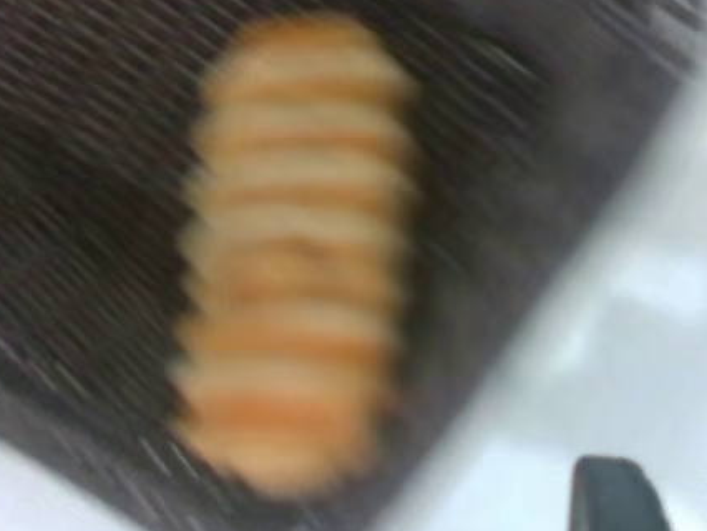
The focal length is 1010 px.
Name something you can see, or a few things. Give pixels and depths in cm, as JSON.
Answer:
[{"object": "basket", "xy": [10, 121], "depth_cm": 36.7}, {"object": "bread", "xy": [292, 254], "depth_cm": 27.5}]

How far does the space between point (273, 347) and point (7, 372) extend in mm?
77

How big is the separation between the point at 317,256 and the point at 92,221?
0.113 m

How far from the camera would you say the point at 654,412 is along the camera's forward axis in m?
0.335

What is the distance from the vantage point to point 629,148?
0.834ft

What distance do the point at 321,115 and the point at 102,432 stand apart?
10.8 centimetres

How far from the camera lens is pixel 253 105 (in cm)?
29.9

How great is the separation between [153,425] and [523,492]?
133mm

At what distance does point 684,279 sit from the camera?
1.087 ft

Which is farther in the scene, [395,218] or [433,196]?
[433,196]

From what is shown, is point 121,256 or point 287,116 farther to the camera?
point 121,256

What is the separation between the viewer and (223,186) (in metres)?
0.291

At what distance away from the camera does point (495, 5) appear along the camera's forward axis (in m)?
0.308

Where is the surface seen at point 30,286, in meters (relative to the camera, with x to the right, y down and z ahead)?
(-0.101, 0.007, 0.319)

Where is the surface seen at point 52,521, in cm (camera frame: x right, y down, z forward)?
(-11.2, 9.6, 38.0)

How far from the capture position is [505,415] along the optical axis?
34.5 centimetres

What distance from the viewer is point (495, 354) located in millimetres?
264

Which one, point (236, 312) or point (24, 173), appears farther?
point (24, 173)
